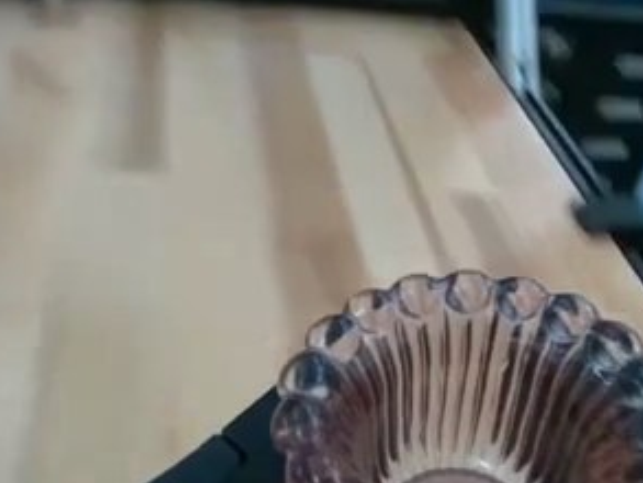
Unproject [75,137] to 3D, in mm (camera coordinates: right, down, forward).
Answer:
(-129, -55, 390)

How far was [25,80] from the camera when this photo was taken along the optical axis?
42.8 centimetres

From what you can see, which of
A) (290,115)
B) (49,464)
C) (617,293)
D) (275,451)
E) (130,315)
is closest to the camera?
(275,451)

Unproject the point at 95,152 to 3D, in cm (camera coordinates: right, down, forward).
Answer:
(-11.6, -4.6, 38.1)

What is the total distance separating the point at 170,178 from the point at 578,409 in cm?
31.5

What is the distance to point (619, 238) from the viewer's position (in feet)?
1.23

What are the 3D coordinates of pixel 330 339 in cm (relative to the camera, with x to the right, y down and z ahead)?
(0.1, 1.1, 7.8)

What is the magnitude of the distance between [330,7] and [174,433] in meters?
0.40

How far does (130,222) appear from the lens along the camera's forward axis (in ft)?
1.12

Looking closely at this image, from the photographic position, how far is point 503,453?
8.4cm

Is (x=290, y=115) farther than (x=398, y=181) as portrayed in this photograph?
Yes

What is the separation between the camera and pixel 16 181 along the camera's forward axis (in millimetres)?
356

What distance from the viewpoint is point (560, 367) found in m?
0.08

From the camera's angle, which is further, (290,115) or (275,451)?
(290,115)

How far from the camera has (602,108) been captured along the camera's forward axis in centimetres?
62.9

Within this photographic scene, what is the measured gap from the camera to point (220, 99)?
0.44m

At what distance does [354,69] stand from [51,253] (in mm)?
254

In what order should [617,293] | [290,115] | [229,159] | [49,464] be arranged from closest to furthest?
[49,464] → [617,293] → [229,159] → [290,115]

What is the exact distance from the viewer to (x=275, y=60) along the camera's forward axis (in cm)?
48.5

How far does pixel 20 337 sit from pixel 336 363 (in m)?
0.24

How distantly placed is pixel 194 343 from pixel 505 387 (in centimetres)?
22.0

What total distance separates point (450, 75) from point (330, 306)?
254 millimetres
